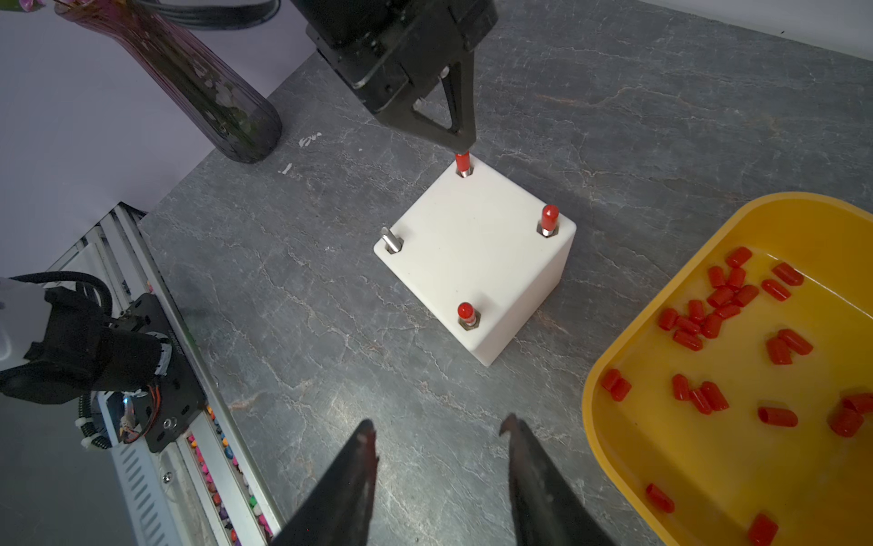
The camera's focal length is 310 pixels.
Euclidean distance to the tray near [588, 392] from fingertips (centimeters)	15.6
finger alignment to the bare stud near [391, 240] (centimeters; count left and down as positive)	(3.7, -0.3)
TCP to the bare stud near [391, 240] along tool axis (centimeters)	14.6
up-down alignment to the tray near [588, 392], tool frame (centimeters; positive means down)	7.8
